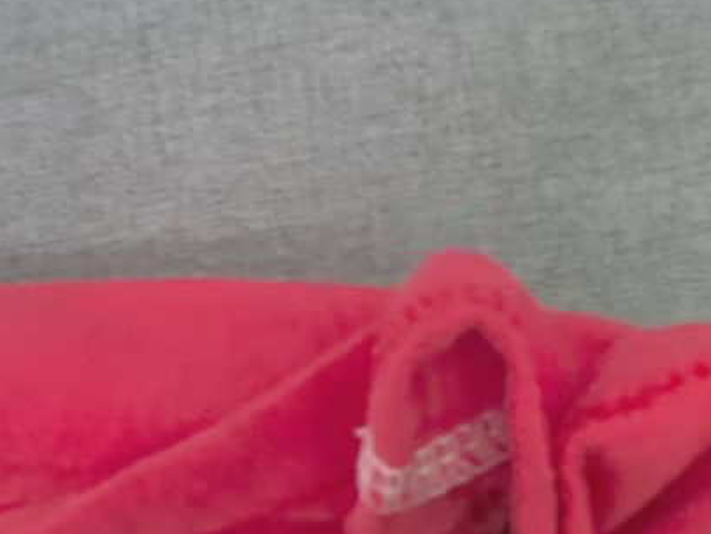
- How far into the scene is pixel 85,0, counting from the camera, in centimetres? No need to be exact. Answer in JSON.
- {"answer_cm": 19}
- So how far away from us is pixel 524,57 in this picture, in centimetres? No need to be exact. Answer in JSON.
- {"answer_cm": 16}
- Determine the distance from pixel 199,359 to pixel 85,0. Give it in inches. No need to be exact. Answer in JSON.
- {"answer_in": 3}
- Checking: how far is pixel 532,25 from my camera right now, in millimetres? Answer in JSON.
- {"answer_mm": 166}
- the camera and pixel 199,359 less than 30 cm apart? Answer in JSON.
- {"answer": true}
